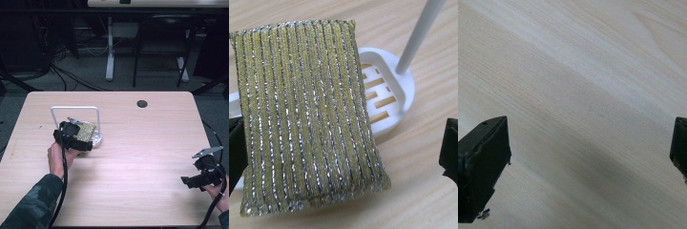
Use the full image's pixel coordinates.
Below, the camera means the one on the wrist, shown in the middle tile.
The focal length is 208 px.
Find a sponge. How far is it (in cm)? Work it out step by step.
Position in the image: (306, 115)
Edge pixels: (286, 22), (317, 206)
Size in the image = √((317 - 286)² + (206 - 22)²) = 187 px
Physical size ≈ 12.2 cm
Depth = focal length · physical size / size in the image = 208 · 12.2 / 187 = 13.6 cm
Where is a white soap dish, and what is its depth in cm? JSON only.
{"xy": [392, 90], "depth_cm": 16.0}
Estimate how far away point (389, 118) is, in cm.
15.0
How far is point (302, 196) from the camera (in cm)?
11.6
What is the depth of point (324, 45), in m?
0.141
